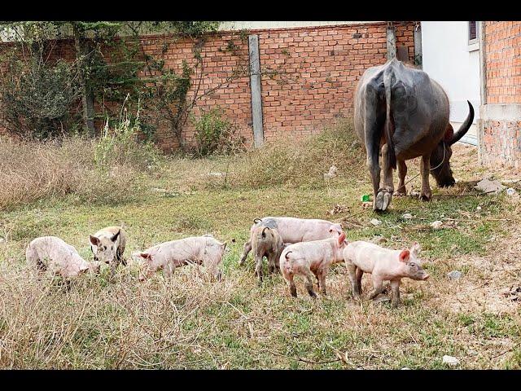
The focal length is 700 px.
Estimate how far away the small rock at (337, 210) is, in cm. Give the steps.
Opposite edges: (328, 212), (349, 208)
Physical size ≈ 23.9 cm
Size in pixels = √((349 − 328)² + (212 − 208)²) = 21 px
Distance = focal length × physical size / size in pixels = 700 × 23.9 / 21 = 796.7 cm
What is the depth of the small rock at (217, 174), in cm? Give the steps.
Opposite edges: (207, 174), (226, 174)
Physical size ≈ 29.7 cm
Size in pixels = 226 − 207 = 19 px
Distance = focal length × physical size / size in pixels = 700 × 29.7 / 19 = 1094.2 cm
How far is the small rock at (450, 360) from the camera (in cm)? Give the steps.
Opposite edges: (442, 358), (459, 363)
Physical size ≈ 9.2 cm
Size in pixels = √((459 − 442)² + (363 − 358)²) = 18 px
Distance = focal length × physical size / size in pixels = 700 × 9.2 / 18 = 357.8 cm
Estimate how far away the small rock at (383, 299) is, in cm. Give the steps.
Opposite edges: (373, 300), (390, 298)
Physical size ≈ 10.9 cm
Size in pixels = √((390 − 373)² + (300 − 298)²) = 17 px
Distance = focal length × physical size / size in pixels = 700 × 10.9 / 17 = 448.8 cm
